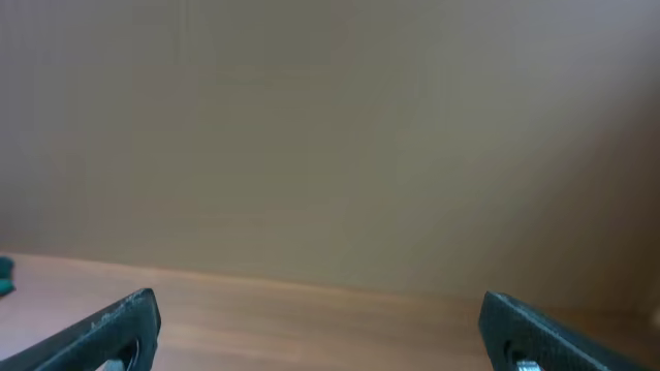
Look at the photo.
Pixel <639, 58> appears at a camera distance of 457 millimetres.
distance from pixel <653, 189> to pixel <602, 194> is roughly 69 millimetres
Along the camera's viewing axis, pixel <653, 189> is 516 millimetres out.
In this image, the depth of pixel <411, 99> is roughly 503 millimetres.
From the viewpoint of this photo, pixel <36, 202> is 630 millimetres away.
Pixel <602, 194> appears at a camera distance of 527 millimetres.
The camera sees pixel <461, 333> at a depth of 543 millimetres.
